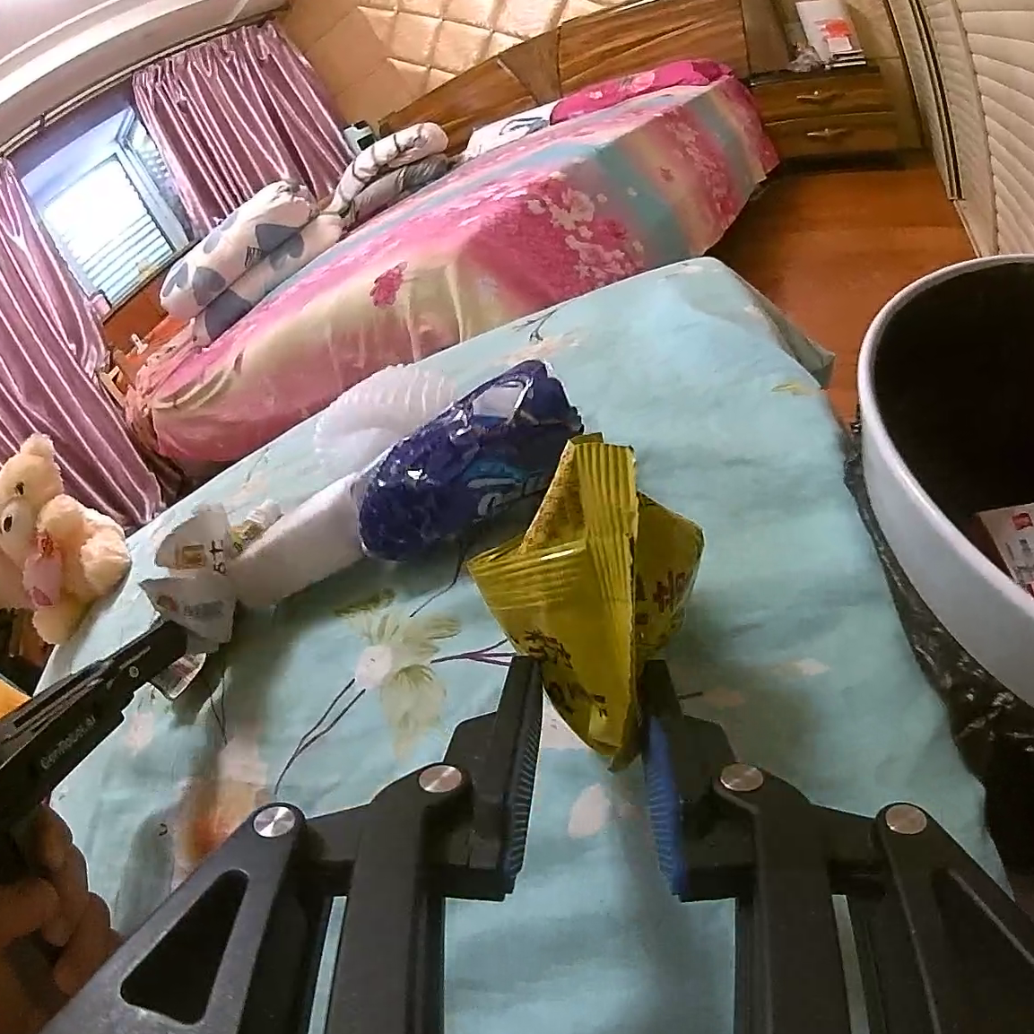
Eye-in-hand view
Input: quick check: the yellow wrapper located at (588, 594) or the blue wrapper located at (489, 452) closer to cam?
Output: That's the yellow wrapper.
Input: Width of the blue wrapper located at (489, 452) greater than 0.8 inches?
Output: yes
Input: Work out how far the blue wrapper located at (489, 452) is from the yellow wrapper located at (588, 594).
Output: About 0.083 metres.
